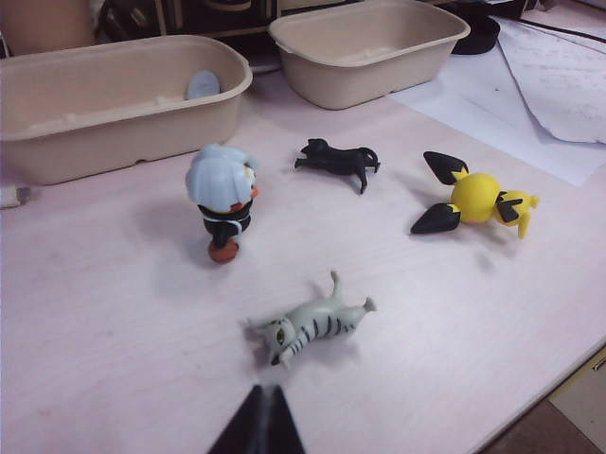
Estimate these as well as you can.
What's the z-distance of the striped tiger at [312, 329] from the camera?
19.9 cm
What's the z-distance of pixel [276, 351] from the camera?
19.3 cm
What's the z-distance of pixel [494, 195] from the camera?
26.3 cm
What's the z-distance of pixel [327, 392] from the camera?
19.4 cm
